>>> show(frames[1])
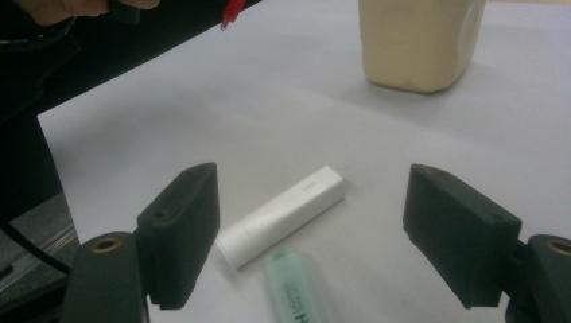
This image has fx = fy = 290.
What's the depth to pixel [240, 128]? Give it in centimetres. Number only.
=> 29.3
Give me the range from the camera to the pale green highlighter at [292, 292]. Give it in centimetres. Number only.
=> 15.0
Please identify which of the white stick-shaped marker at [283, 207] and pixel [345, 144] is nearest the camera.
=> white stick-shaped marker at [283, 207]
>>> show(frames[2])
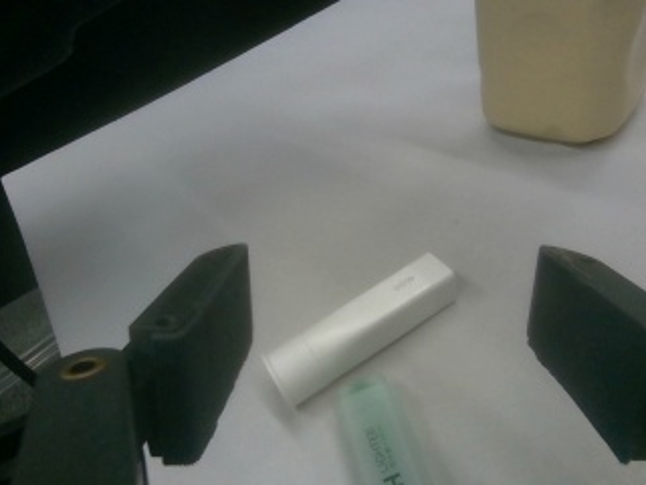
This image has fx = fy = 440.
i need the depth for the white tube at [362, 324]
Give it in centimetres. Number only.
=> 18.1
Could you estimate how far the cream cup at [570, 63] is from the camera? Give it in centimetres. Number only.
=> 21.7
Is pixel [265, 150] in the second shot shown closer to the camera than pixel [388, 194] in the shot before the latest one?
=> nope
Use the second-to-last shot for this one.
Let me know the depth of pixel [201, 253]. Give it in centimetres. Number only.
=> 8.3
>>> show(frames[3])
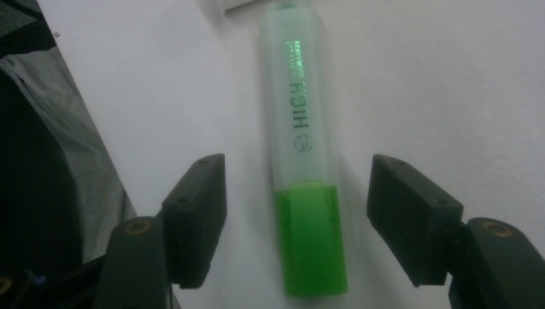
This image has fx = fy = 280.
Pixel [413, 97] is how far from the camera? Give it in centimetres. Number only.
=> 12.4
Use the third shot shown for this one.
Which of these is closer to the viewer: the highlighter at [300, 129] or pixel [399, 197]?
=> pixel [399, 197]
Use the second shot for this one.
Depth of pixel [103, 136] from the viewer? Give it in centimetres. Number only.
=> 47.0
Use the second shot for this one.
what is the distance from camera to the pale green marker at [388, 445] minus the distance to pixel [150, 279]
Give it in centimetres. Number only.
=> -13.0
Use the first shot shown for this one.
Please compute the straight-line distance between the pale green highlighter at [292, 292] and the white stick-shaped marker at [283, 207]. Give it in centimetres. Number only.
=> 5.1
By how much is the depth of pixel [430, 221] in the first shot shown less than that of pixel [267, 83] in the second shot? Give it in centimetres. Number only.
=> 36.7
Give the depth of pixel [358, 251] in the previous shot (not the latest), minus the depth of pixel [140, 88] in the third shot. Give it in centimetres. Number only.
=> 11.1
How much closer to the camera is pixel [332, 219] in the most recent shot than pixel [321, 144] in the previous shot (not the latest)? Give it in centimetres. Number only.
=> 23.3
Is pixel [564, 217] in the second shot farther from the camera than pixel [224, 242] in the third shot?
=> yep
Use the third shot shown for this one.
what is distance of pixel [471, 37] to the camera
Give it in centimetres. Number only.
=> 12.7
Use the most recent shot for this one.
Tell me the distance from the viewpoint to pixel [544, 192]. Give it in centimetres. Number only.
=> 11.5
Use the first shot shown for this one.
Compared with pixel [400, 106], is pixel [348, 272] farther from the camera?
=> nope
